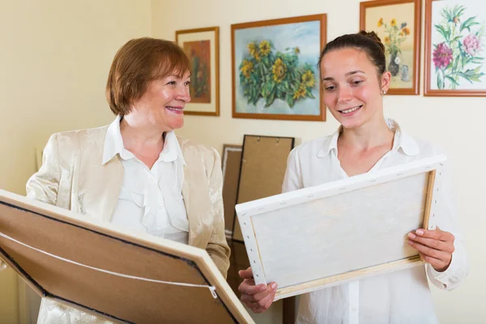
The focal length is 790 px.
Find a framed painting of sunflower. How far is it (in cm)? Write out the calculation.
Pixel: (278, 69)
Edge pixels: (269, 118), (287, 18)
Apparent span = sqrt((287 - 269)^2 + (118 - 18)^2) = 102 px
Actual span ≈ 39.0 cm
Depth = focal length * actual span / apparent span = 790 * 39.0 / 102 = 302.1 cm
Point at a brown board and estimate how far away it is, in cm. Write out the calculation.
Pixel: (262, 169)
Edge pixels: (233, 239), (274, 137)
Apparent span = sqrt((274 - 233)^2 + (239 - 137)^2) = 110 px
Actual span ≈ 42.4 cm
Depth = focal length * actual span / apparent span = 790 * 42.4 / 110 = 304.5 cm
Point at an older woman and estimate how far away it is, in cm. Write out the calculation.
Pixel: (138, 162)
Edge pixels: (100, 320), (158, 40)
Apparent span = sqrt((158 - 100)^2 + (320 - 40)^2) = 286 px
Actual span ≈ 69.9 cm
Depth = focal length * actual span / apparent span = 790 * 69.9 / 286 = 193.1 cm
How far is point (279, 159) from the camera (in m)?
2.997
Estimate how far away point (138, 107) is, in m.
1.968
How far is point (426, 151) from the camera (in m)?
1.784
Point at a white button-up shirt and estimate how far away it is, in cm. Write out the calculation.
Pixel: (150, 189)
Edge pixels: (119, 116), (171, 239)
Apparent span = sqrt((171 - 119)^2 + (239 - 116)^2) = 134 px
Actual span ≈ 32.3 cm
Depth = focal length * actual span / apparent span = 790 * 32.3 / 134 = 190.4 cm
